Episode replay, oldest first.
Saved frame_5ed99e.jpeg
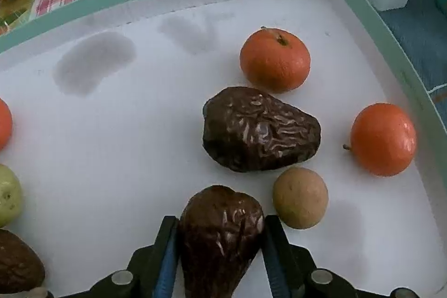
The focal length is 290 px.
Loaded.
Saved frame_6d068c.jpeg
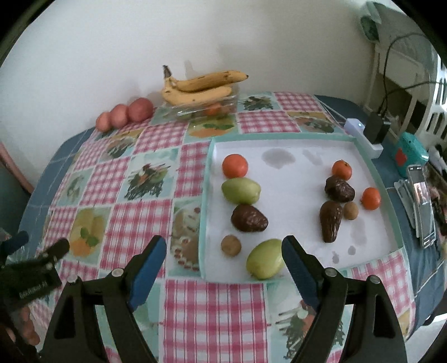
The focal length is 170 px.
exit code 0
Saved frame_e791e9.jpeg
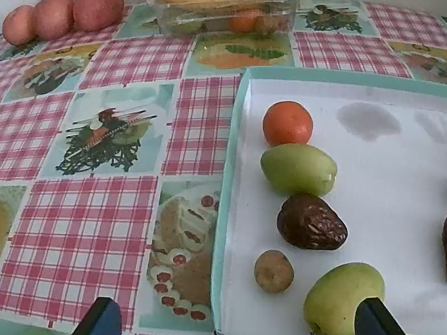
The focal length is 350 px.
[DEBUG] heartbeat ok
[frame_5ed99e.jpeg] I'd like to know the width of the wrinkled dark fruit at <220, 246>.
3.1 cm
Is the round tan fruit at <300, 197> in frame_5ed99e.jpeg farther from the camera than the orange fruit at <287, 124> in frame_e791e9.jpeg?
no
